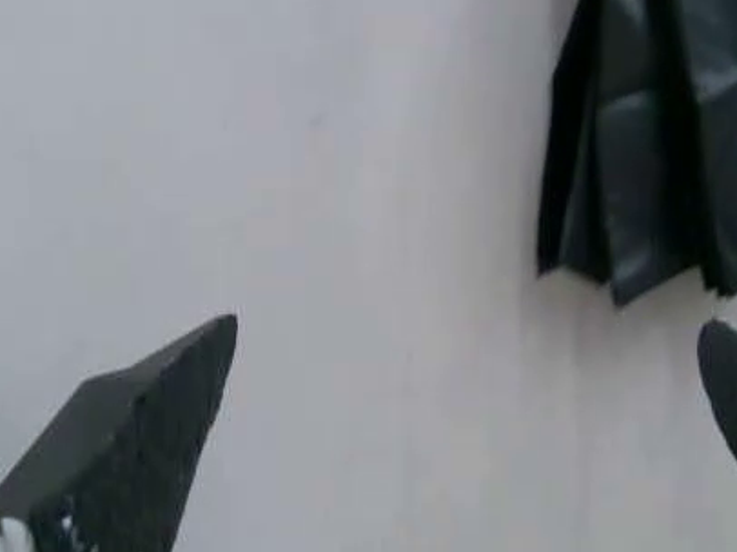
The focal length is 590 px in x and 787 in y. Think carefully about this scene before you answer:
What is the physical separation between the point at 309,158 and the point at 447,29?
0.120 metres

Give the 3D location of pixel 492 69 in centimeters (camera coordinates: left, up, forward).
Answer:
(-9.3, 11.3, 43.6)

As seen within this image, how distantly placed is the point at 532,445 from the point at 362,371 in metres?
0.165

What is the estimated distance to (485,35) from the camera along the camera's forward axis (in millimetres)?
430

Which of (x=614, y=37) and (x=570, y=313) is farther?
(x=570, y=313)

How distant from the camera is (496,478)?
19.75 inches

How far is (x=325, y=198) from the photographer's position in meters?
0.434

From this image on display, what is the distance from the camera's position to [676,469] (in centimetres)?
53.3

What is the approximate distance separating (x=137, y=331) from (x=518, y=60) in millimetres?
314

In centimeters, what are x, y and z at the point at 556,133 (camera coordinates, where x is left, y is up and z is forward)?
(-13.4, 7.5, 41.3)

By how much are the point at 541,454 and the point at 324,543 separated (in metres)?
0.199

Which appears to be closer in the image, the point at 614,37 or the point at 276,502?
the point at 614,37

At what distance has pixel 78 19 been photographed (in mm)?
392

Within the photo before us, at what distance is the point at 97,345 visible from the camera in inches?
16.85

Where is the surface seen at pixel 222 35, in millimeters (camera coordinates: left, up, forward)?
(95, 118, 405)

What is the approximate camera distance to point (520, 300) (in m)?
0.476

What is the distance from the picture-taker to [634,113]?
416 mm

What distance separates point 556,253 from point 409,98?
140 millimetres

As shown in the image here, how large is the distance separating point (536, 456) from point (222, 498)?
0.267 metres

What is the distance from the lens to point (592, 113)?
0.409 metres
